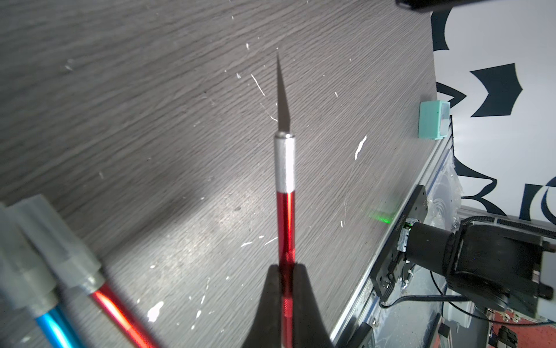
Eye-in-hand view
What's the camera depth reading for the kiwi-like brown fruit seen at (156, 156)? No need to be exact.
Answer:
There isn't a kiwi-like brown fruit in this view.
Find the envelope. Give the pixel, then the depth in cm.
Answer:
I don't see the envelope anywhere in the frame.
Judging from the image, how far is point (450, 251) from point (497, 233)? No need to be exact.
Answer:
~6 centimetres
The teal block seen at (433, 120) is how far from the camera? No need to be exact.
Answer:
Roughly 33 centimetres.
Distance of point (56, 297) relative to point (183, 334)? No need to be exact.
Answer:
roughly 7 centimetres
